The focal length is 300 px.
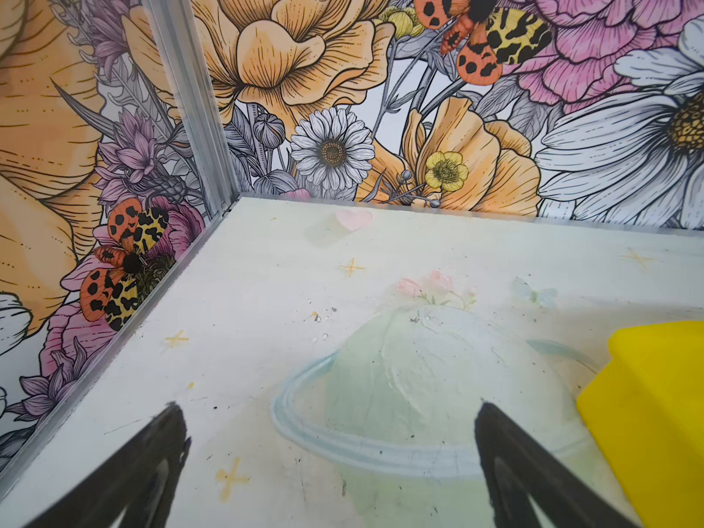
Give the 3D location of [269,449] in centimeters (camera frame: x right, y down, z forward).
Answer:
(-6.2, 12.8, 22.0)

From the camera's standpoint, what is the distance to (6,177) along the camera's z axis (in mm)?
220

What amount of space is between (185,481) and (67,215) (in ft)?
0.841

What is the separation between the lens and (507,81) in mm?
357

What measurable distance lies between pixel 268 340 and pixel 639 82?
47.1cm

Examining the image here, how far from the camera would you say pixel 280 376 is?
0.852 ft

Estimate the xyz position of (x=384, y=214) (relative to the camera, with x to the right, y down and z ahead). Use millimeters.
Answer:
(47, -70, 438)

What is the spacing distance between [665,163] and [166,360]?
601mm

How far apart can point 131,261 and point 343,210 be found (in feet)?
0.940

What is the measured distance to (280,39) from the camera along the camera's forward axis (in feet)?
1.203

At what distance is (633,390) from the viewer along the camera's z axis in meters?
0.189

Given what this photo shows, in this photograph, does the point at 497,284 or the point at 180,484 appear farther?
the point at 497,284

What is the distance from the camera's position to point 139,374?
10.22 inches

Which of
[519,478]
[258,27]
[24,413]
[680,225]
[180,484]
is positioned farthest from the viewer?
[680,225]

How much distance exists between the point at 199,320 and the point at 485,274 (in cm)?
31.8

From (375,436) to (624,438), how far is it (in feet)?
0.512

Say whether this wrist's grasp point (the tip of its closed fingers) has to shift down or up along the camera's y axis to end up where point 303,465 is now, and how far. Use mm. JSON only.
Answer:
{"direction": "down", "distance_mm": 86}

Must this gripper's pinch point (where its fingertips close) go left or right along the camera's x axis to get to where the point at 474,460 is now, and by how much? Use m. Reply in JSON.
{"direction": "right", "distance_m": 0.092}

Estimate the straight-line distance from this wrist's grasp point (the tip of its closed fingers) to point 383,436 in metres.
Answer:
0.154

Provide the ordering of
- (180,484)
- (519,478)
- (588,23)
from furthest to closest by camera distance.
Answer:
(588,23) → (180,484) → (519,478)

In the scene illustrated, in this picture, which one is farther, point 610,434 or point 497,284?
point 497,284

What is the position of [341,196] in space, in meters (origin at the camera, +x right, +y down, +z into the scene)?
(-0.019, -0.108, 0.498)

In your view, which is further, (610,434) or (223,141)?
(223,141)

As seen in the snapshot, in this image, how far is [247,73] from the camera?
398mm

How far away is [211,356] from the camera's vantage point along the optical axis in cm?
27.3

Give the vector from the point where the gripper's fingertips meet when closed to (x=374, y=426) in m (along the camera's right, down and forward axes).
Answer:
(0.023, 0.068, 0.137)

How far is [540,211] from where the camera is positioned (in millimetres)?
453
